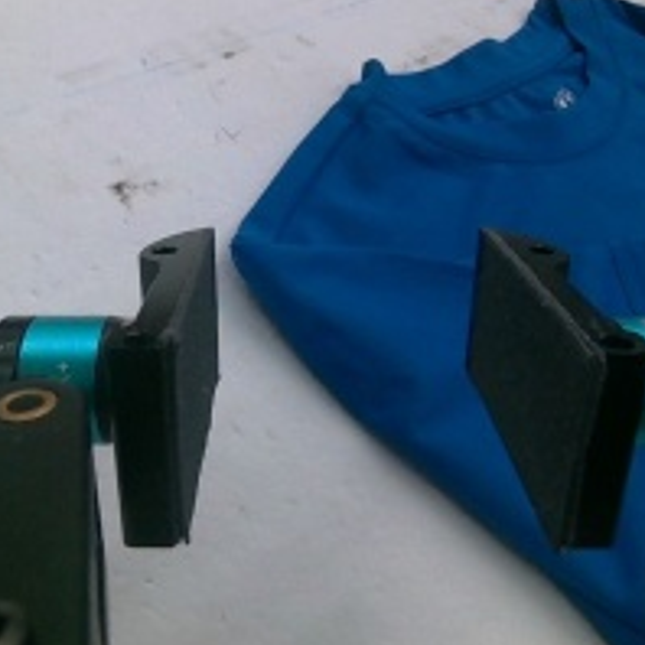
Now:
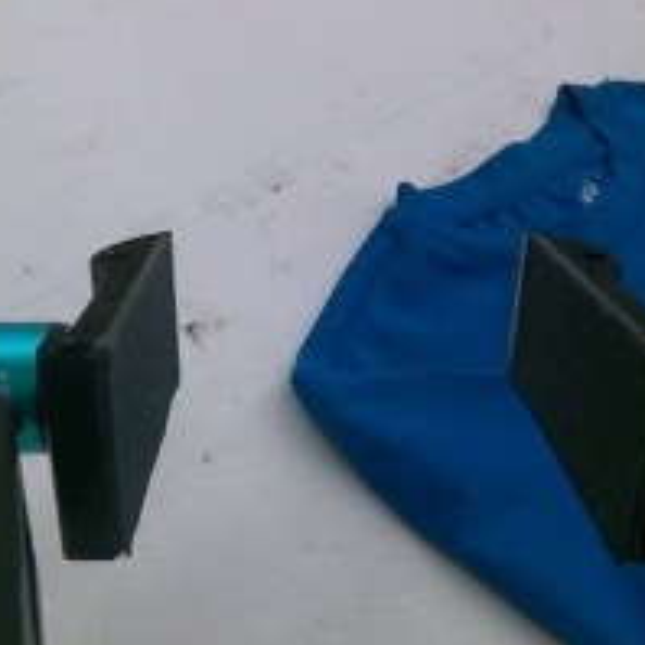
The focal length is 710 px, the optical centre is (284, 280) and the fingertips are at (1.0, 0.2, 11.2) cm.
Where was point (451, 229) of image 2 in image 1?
[417, 115]
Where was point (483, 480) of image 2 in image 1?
[433, 368]
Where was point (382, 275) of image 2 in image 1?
[339, 154]
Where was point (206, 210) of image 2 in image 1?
[148, 67]
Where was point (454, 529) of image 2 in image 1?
[401, 418]
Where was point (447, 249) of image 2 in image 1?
[412, 133]
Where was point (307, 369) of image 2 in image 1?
[250, 240]
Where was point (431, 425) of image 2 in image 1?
[383, 307]
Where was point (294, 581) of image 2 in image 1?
[218, 462]
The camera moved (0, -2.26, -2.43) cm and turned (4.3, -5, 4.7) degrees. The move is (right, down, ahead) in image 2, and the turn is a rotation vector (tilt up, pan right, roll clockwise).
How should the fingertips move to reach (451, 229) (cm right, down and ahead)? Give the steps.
Match in image 1: (417, 115)
Lens distortion: small
With the camera's turn undone = (417, 115) rotated by (-4.3, 5, -4.7) degrees = (468, 155)
Disparity in y = 155 − 229 = -74 px
Pixels from centre = 155 − 280 = -125 px
Depth = (focal length × move down − pixels from centre × move ahead) ÷ disparity = (710 × (-2.26) − (-125) × (-2.43)) ÷ (-74) = (-1604.6 − 303.75) ÷ (-74) = -1908.35 ÷ (-74) = 25.8 cm
Right of the camera = (x − centre x) × depth ÷ focal length = (451 − 284) × 25.8 ÷ 710 = 6.1 cm
Down from the camera = (y − centre y) × depth ÷ focal length = (229 − 280) × 25.8 ÷ 710 = -1.9 cm
From the fingertips = (right, down, depth) − fingertips = (6.1, -1.9, 25.8) − (1.0, 0.2, 11.2) = (5.1, -2.1, 14.6) cm
If I closed now, would that point be between the fingertips? no
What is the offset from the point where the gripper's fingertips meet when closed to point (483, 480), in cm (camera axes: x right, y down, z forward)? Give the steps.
Match in image 1: (433, 368)
Lens distortion: small
With the camera's turn undone = (433, 368) rotated by (-4.3, 5, -4.7) degrees = (510, 410)
Disparity in y = 410 − 480 = -70 px
Pixels from centre = 410 − 280 = 130 px
Depth = (focal length × move down − pixels from centre × move ahead) ÷ disparity = (710 × (-2.26) − 130 × (-2.43)) ÷ (-70) = (-1604.6 − (-315.9)) ÷ (-70) = -1288.7 ÷ (-70) = 18.4 cm
Right of the camera = (x − centre x) × depth ÷ focal length = (483 − 284) × 18.4 ÷ 710 = 5.2 cm
Down from the camera = (y − centre y) × depth ÷ focal length = (480 − 280) × 18.4 ÷ 710 = 5.2 cm
From the fingertips = (right, down, depth) − fingertips = (5.2, 5.2, 18.4) − (1.0, 0.2, 11.2) = (4.2, 5.0, 7.2) cm
If I closed now, would that point be between the fingertips? no
